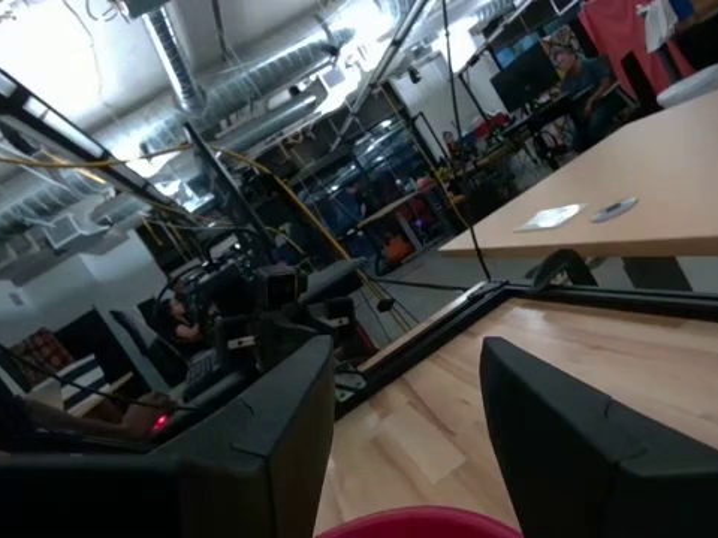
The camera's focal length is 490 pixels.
- Estimate how far from the lens point (118, 209) is.
(A) 4.52 m
(B) 8.09 m
(C) 2.52 m
(D) 14.48 m
- (A) 4.52 m
- Give an estimate of the distance between point (552, 218) and point (373, 139).
(A) 2.59 m
(B) 4.63 m
(C) 1.45 m
- (B) 4.63 m
- Going by depth from the camera, is point (621, 399) the nearer one relative to point (373, 139)?
(A) No
(B) Yes
- (B) Yes
- Is point (302, 30) further away from the camera than point (552, 218)?
(A) Yes
(B) No
- (A) Yes
- Can you tell if point (26, 118) is closer to the camera than point (388, 136)?
(A) Yes
(B) No
- (A) Yes
